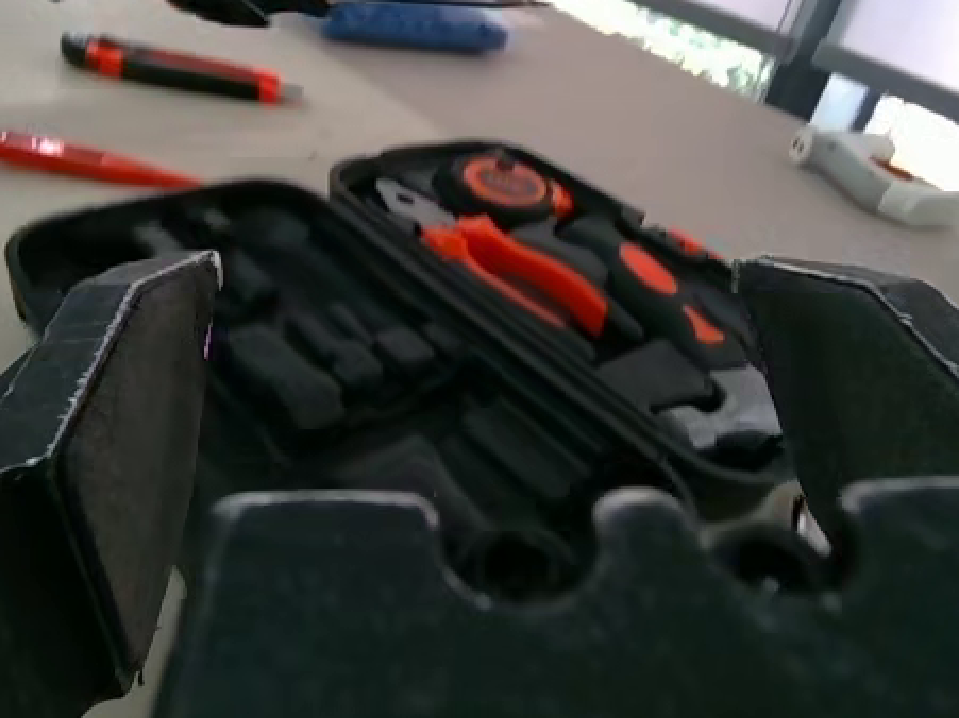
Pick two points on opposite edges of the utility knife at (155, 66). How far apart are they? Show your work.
Actual size ≈ 15.4 cm
Opposite edges: (61, 47), (300, 97)
Apparent size = √((300 − 61)² + (97 − 47)²) = 244 px
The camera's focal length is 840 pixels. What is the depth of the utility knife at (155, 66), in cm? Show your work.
Distance = focal length × actual size / apparent size = 840 × 15.4 / 244 = 53.0 cm
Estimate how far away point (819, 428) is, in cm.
8.3
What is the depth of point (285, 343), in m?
0.301
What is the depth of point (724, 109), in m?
0.765
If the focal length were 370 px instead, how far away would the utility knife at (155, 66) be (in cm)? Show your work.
Distance = focal length × actual size / apparent size = 370 × 15.4 / 244 = 23.4 cm
